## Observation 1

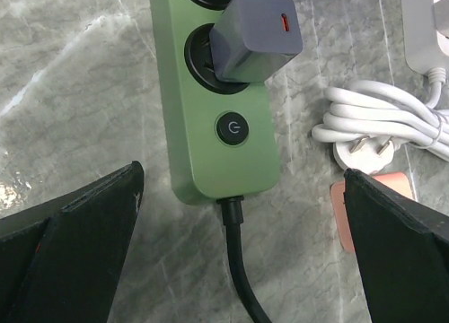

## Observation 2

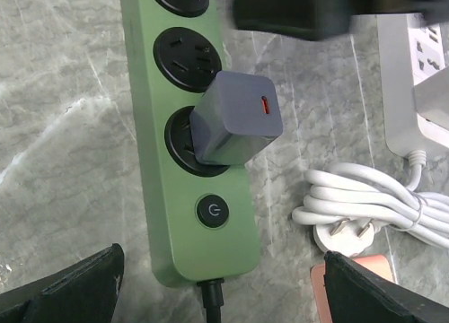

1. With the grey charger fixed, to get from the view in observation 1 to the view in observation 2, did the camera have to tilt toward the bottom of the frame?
no
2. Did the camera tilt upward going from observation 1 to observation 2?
yes
